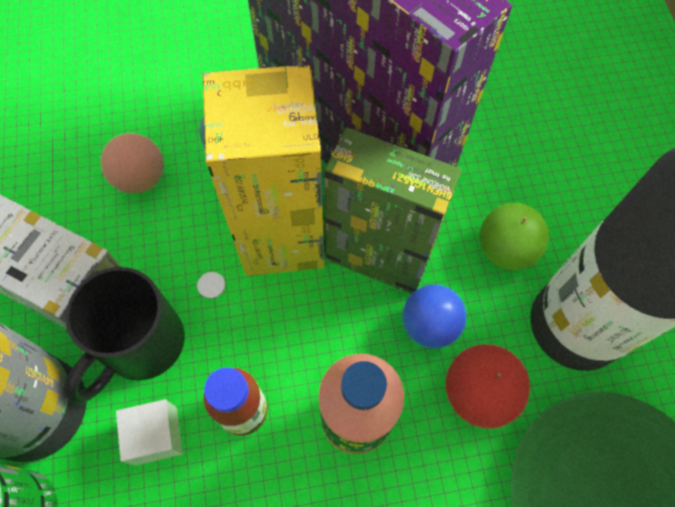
Tell me whether the coin seen at [211, 285] is closer to the camera than the box seen at [387, 64]. Return JSON.
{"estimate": false}
how far away is the spot at pixel [7, 355] from the camera in this shot
Give it in m. Return JSON.
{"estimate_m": 0.415}
does the block seen at [149, 433] exceed 0.25 metres in distance from the camera
Return JSON.
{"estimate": true}
Who's closer to the camera, the spot at pixel [517, 111] or the spot at pixel [550, 315]? Return JSON.
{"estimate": "spot at pixel [550, 315]"}
How distant is the block seen at [149, 433] from the box seen at [387, 64]? Give it in m. Return JSON.
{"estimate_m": 0.332}
